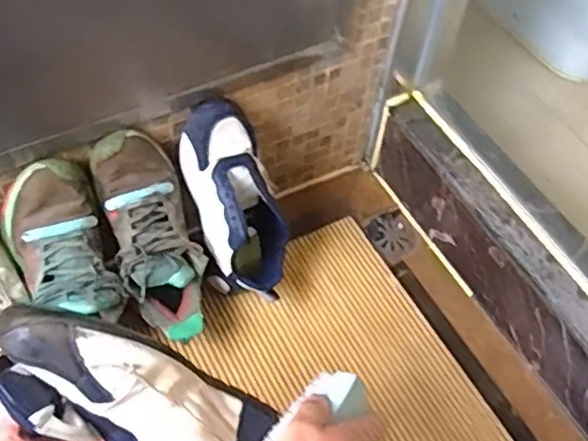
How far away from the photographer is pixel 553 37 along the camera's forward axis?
1301mm

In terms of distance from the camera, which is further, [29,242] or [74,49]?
[29,242]

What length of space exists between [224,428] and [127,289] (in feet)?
1.111

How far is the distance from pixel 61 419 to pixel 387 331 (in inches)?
22.73

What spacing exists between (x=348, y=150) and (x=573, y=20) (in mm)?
544

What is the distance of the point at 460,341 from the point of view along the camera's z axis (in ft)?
3.110

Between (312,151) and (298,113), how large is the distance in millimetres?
102

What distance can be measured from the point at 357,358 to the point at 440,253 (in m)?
0.242

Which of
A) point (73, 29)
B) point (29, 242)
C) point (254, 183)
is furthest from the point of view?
point (254, 183)

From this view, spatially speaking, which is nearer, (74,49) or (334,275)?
(74,49)

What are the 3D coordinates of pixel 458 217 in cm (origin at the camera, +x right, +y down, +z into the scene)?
(24.5, -0.4, 94.9)

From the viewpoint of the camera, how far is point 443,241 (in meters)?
1.027

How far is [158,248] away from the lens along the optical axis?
0.809 meters

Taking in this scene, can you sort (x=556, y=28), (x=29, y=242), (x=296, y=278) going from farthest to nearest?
1. (x=556, y=28)
2. (x=296, y=278)
3. (x=29, y=242)

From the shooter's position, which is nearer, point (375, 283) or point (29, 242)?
point (29, 242)

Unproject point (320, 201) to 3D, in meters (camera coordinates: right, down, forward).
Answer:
(0.047, -0.033, 1.115)

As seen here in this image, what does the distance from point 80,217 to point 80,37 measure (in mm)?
220

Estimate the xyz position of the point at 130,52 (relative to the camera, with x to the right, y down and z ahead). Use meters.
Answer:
(-0.184, -0.190, 0.722)

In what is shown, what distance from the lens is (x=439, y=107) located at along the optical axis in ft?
3.340

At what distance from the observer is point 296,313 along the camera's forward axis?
3.084 feet

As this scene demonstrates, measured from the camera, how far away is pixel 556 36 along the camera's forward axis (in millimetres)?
1291

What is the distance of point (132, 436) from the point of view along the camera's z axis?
475 mm

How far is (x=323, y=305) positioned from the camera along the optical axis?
953 mm
